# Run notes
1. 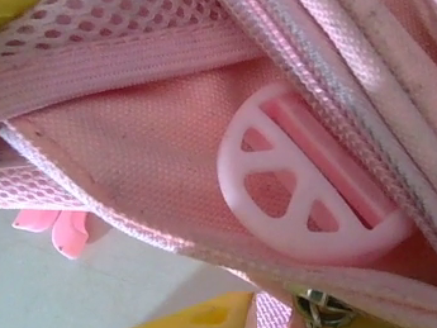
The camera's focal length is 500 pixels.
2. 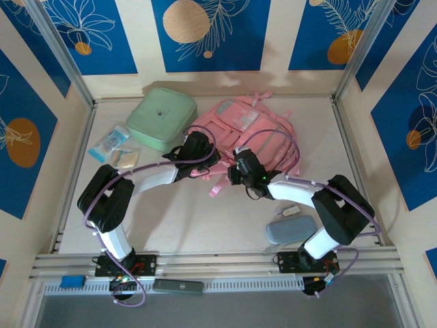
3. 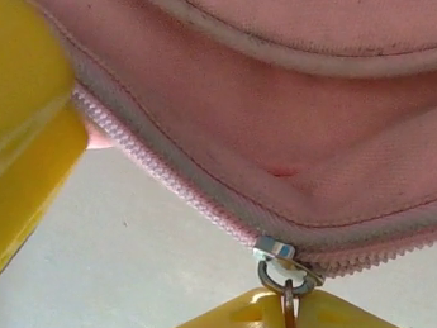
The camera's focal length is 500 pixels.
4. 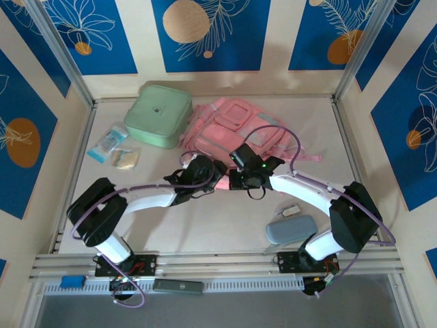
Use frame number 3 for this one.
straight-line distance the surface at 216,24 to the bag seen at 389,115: 4.3 cm
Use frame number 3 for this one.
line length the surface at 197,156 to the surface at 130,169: 11.2 cm
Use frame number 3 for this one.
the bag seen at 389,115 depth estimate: 10.3 cm
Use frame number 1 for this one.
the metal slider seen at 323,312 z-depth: 7.6 cm
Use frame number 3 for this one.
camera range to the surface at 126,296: 21.4 cm
